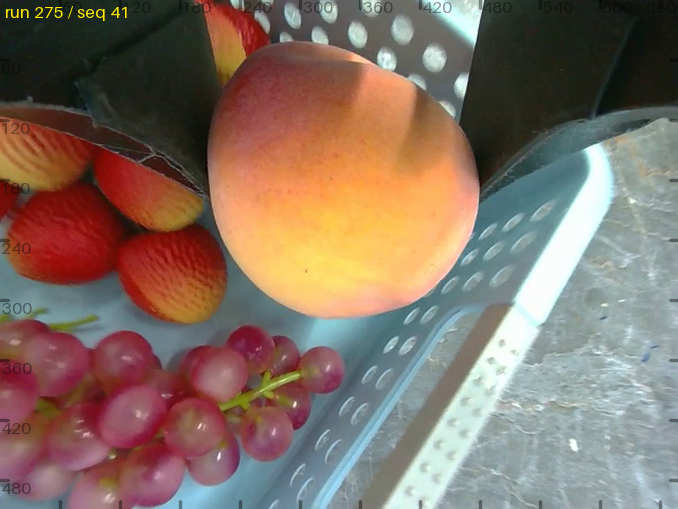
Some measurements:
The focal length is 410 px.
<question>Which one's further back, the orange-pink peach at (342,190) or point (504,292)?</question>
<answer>point (504,292)</answer>
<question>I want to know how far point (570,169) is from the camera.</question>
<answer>13.6 cm</answer>
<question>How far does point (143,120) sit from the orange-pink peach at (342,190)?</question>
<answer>4.2 cm</answer>
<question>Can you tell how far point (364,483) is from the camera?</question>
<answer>17.4 cm</answer>
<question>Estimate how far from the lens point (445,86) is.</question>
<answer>15.4 cm</answer>
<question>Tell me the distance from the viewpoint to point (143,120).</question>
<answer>7.7 cm</answer>
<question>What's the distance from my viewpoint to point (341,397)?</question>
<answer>16.3 cm</answer>
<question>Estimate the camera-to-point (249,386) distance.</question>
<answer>14.9 cm</answer>
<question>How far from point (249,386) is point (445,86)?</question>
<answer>13.2 cm</answer>
